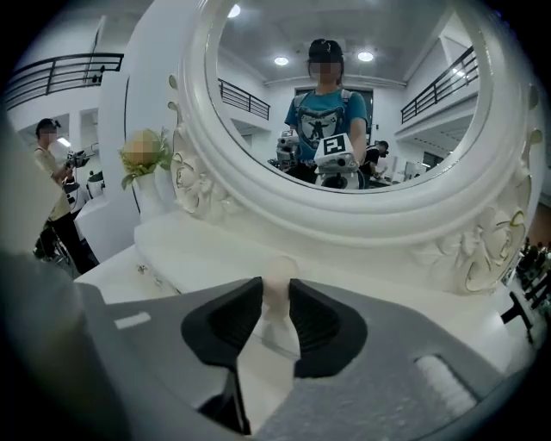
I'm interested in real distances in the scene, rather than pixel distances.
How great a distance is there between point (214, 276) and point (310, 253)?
12.2cm

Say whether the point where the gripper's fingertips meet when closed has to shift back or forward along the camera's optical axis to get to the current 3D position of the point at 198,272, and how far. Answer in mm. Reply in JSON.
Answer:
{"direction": "forward", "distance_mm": 39}

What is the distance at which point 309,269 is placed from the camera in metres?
0.16

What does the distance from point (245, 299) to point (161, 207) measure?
14.92 inches

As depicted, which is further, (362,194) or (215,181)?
(215,181)

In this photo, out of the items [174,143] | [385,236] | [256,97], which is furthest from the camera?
[256,97]

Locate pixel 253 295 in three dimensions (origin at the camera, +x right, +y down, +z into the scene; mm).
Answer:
(-17, 63, 94)

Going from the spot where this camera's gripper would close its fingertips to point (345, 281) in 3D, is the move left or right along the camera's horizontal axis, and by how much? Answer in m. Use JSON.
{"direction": "right", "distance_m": 0.092}

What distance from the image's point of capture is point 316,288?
0.09 metres

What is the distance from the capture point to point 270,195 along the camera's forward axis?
0.14m

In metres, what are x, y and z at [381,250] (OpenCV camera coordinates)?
(0.113, 0.035, 0.112)

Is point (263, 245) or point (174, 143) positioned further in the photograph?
point (174, 143)

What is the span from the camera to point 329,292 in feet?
0.26

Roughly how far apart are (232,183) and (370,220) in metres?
0.16

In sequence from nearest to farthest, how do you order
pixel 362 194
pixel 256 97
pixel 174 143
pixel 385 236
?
pixel 385 236 → pixel 362 194 → pixel 174 143 → pixel 256 97

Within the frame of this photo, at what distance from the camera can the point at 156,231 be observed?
0.22 m

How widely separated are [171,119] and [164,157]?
105mm

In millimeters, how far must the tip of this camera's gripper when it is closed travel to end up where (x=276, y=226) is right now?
73

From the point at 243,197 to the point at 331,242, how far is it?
119 mm

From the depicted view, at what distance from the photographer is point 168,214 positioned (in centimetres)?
29.8

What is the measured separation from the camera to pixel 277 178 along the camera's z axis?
14.9cm

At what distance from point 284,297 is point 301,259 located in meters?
0.07

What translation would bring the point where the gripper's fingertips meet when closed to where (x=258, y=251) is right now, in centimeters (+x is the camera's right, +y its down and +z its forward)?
(-1.7, -0.3, 7.7)

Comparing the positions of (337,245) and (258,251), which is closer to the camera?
(337,245)

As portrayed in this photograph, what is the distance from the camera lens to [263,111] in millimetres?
3440

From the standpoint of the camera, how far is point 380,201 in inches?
4.08

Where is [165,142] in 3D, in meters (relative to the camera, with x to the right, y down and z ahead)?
(-0.295, -0.202, 0.261)
